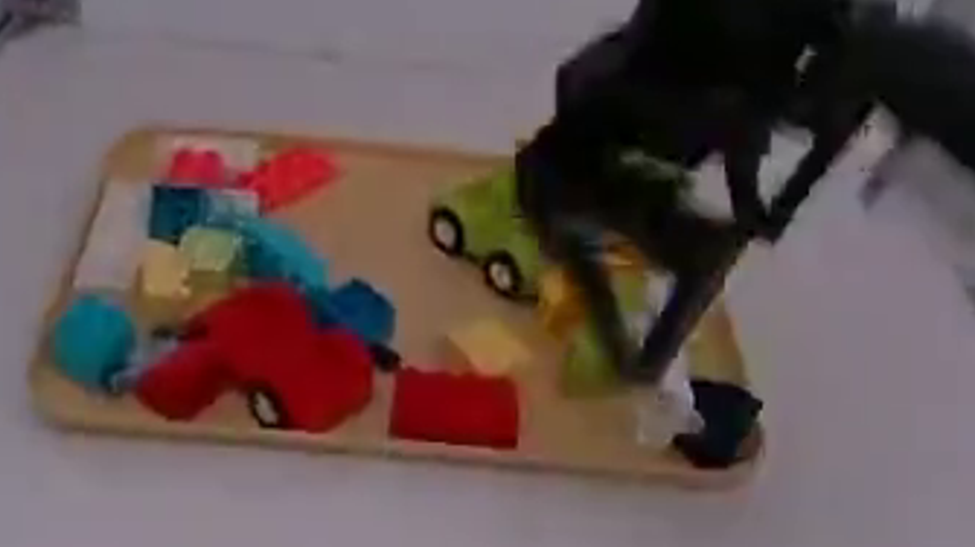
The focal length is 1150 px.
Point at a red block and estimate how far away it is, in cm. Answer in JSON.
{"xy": [461, 408], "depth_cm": 57.2}
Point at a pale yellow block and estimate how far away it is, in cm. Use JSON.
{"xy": [484, 344], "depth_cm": 61.2}
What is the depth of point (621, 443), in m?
0.592
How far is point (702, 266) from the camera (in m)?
0.321
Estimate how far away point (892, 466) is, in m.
0.607
